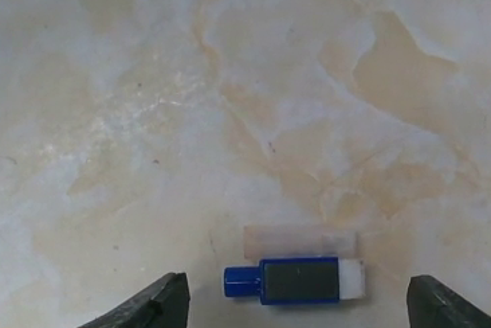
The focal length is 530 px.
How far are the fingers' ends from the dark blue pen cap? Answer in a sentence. The dark blue pen cap is 0.017 m away.
